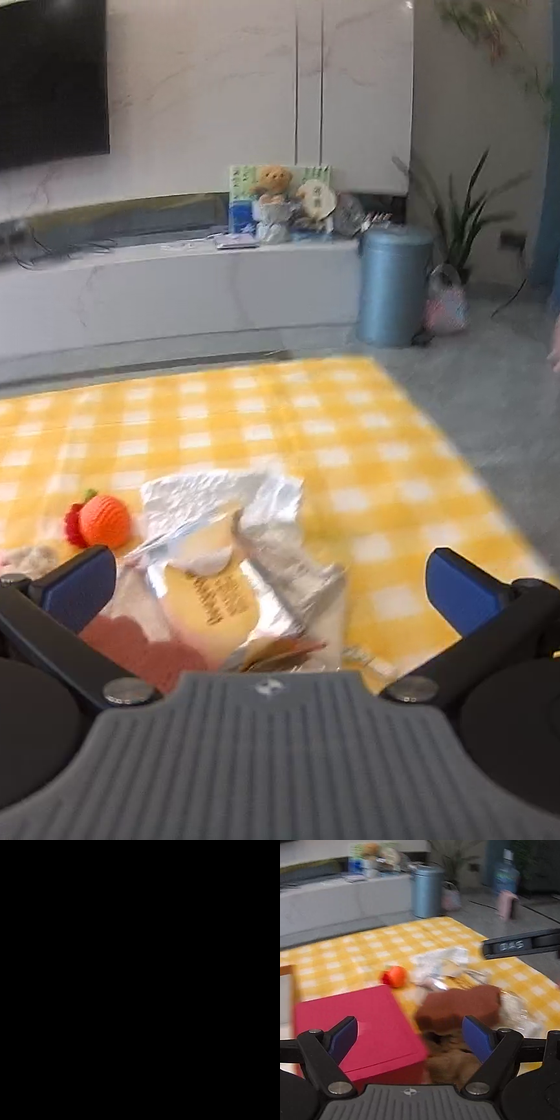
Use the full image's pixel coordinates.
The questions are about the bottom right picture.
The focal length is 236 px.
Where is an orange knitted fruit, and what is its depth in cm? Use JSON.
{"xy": [393, 975], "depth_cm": 44.3}
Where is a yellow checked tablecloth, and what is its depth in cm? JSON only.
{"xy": [358, 949], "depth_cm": 58.4}
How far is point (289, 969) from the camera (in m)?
0.315
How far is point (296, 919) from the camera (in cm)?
157.5
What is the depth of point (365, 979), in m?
0.477
